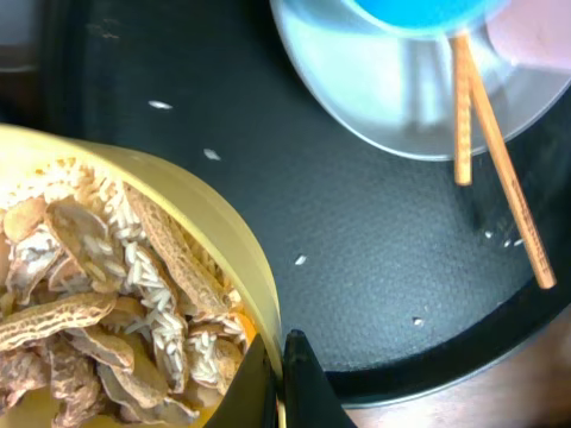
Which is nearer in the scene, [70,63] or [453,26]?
[453,26]

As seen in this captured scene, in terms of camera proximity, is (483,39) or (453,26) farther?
(483,39)

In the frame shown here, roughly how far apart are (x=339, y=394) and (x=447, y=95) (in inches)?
7.98

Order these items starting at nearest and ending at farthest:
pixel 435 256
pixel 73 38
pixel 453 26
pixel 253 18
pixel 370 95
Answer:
pixel 453 26 → pixel 73 38 → pixel 253 18 → pixel 370 95 → pixel 435 256

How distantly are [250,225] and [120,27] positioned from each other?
11.7cm

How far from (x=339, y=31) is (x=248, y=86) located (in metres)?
0.055

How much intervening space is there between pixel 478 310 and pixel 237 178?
0.658 ft

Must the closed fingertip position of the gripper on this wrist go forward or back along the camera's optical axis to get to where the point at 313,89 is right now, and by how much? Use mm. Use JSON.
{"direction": "forward", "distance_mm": 92}

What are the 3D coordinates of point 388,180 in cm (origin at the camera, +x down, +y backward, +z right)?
(-2.0, -23.2, 6.2)

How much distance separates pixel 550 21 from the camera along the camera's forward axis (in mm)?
169

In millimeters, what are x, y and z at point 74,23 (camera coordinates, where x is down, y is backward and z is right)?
(-83, -166, -92)

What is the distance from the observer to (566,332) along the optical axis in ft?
1.017

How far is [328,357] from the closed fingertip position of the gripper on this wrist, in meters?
0.180

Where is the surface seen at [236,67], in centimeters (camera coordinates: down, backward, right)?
(-7.4, -19.5, -2.5)

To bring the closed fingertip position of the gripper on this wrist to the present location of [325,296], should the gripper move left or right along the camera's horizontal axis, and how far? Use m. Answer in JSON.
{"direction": "right", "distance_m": 0.027}

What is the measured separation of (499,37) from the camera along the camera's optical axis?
0.203 meters

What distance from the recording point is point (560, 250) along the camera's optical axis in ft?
0.905

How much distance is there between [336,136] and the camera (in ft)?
0.711

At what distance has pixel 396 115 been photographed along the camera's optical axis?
0.711 ft

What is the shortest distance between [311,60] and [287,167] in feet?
0.187

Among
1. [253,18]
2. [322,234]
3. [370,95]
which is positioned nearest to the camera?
[253,18]

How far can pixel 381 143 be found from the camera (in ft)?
0.678

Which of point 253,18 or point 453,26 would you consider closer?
point 453,26

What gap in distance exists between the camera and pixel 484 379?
1.005 ft

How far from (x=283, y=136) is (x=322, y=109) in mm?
26

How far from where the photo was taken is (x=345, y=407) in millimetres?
263

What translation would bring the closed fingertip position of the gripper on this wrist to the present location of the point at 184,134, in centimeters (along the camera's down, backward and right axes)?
(-7.5, -10.3, -5.0)
